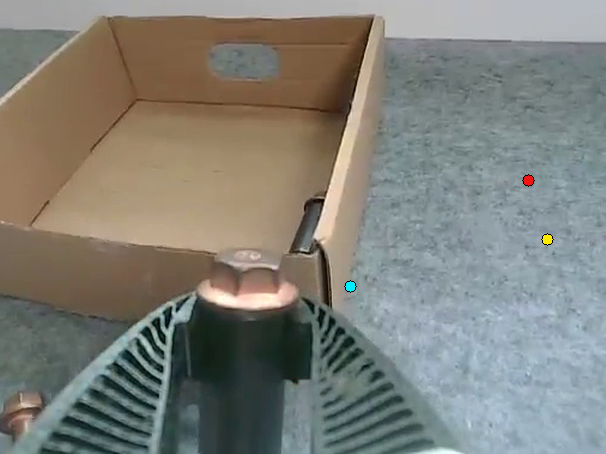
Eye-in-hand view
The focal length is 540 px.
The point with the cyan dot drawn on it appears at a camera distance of 10 inches.
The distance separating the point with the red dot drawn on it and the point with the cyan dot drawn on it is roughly 5 inches.
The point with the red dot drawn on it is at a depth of 12 inches.
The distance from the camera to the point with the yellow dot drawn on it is 10 inches.
